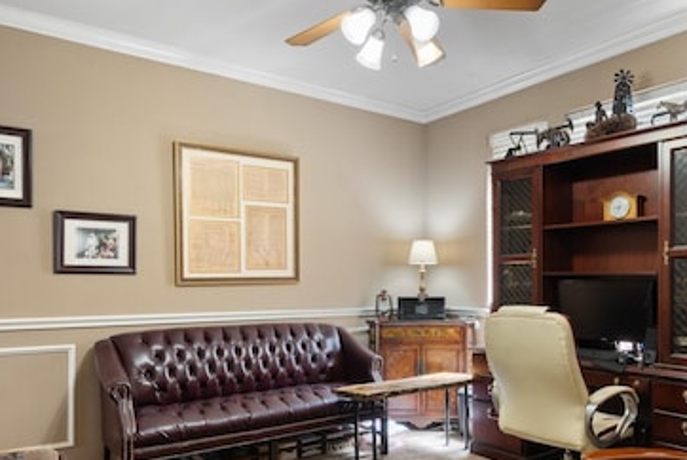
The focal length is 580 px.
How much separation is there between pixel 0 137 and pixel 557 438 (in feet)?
12.2

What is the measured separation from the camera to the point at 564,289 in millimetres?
3854

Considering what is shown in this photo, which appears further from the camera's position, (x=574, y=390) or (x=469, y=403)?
(x=469, y=403)

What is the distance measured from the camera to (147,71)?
14.4 ft

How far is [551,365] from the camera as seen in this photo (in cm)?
279

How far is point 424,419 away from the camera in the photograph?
4.70 m

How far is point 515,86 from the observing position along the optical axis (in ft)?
15.6

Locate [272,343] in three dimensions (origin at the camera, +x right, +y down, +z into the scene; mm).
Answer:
(-529, 868, 4406)

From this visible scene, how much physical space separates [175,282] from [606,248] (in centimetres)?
310

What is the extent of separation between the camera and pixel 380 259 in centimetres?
538

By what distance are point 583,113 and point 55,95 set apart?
360 cm

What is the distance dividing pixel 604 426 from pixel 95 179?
3562mm

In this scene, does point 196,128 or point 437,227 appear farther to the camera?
point 437,227

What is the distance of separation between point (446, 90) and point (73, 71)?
286cm

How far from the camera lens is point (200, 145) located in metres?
4.54

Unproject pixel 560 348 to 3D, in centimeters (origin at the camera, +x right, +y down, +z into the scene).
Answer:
(108, 59, 273)

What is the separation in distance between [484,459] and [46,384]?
2959 mm

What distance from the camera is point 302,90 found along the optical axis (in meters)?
5.06

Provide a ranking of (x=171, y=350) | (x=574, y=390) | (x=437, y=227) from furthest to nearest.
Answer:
(x=437, y=227)
(x=171, y=350)
(x=574, y=390)

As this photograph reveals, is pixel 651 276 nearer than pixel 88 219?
Yes

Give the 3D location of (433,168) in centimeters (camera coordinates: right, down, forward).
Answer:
(90, -59, 567)

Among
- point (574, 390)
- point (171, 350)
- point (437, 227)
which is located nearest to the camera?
point (574, 390)

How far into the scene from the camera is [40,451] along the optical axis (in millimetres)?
2108
